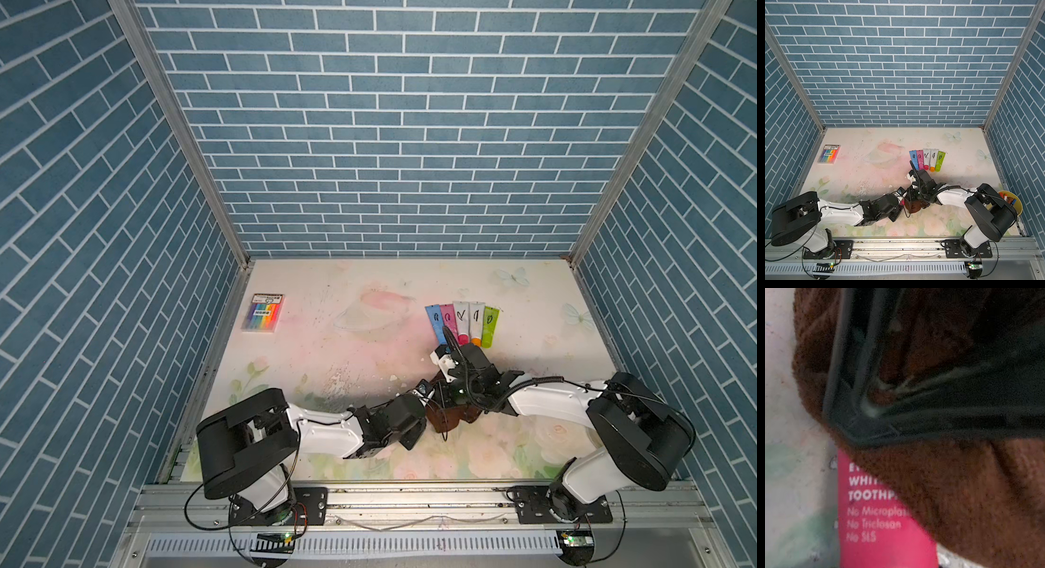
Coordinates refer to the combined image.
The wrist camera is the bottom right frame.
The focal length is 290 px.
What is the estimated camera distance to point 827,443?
0.107 metres

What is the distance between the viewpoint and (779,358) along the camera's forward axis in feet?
0.367

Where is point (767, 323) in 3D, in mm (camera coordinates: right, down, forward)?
(-57, -40, 114)

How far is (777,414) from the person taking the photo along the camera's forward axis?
0.353 ft

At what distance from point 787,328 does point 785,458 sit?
0.049 meters

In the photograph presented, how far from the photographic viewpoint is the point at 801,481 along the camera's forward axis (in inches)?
4.09

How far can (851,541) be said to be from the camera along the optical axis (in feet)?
0.284

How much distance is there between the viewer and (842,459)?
94 millimetres

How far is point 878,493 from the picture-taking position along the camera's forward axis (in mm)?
87

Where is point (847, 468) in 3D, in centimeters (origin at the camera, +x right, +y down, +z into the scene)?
(-1.8, 1.2, 9.2)

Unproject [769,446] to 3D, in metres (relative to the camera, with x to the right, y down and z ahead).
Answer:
(-0.050, 0.006, 0.105)

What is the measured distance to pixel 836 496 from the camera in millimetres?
104

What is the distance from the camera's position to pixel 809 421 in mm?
108
